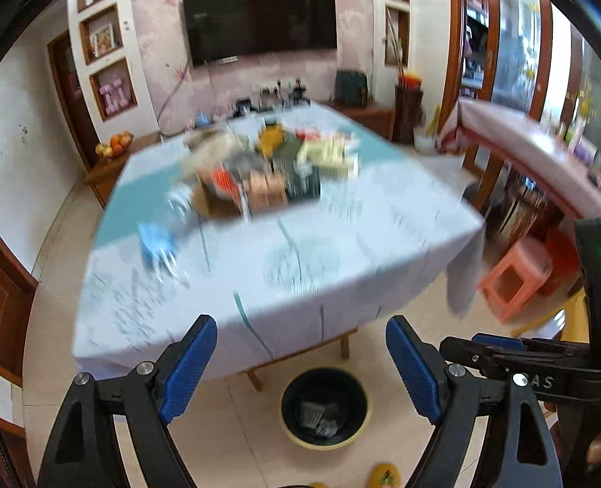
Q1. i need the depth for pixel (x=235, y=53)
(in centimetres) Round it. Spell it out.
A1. one hundred twenty-eight centimetres

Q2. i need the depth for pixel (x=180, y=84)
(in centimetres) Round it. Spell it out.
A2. one hundred thirty-one centimetres

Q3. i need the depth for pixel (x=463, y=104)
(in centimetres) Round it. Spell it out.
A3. seventy-six centimetres

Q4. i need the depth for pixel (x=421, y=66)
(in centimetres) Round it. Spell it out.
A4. one hundred sixty-two centimetres

